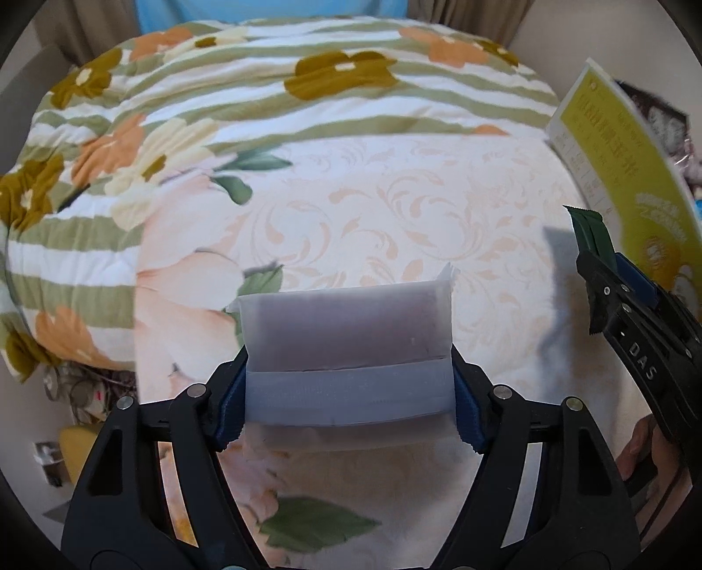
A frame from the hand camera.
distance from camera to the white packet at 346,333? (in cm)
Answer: 10 cm.
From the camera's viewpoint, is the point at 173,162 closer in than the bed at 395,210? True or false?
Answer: False.
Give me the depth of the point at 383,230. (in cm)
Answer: 17 cm.
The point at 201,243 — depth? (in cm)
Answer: 16 cm.
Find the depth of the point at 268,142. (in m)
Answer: 0.43 m.
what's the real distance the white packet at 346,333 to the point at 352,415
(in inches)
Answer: 1 in.
